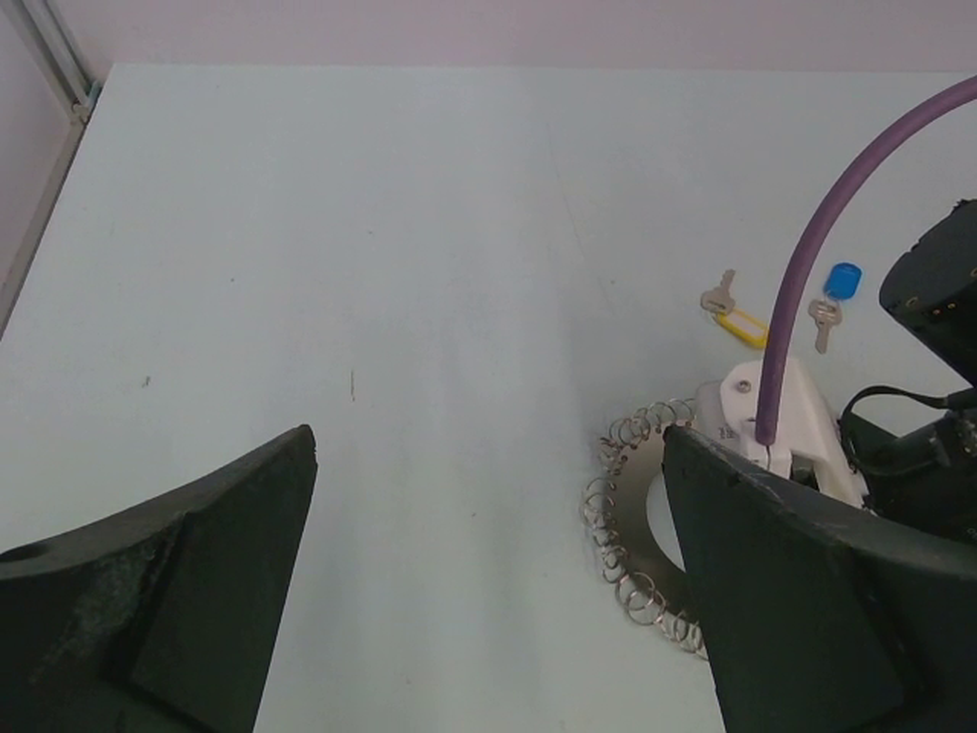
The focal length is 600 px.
Question: Still short of the yellow tag at (741, 324) after the jaws advance 6.5 inches straight ahead? (Y/N)
Answer: Y

Question: Compared with the jaws, is the yellow tag at (741, 324) on the left or the right? Tell me briefly.
Answer: From what I can see, right.

